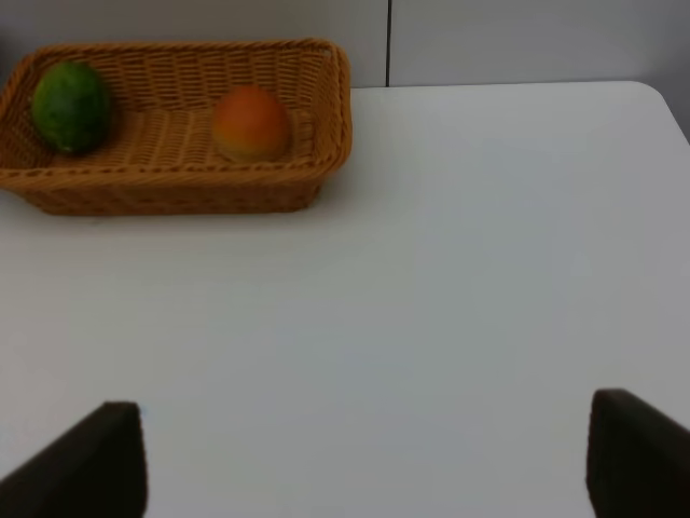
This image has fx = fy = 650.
the red-orange peach located at (250, 123) rearward offset from the point at (39, 372): 10.0 cm
the red-orange peach located at (250, 123) / the tan basket located at (163, 189) distance: 9.5 cm
farther object (the point at (557, 276) | the point at (38, 79)): the point at (38, 79)
straight-line distance the point at (222, 162) to the point at (557, 276): 30.0 cm
range to the tan basket located at (163, 189): 50.4 cm
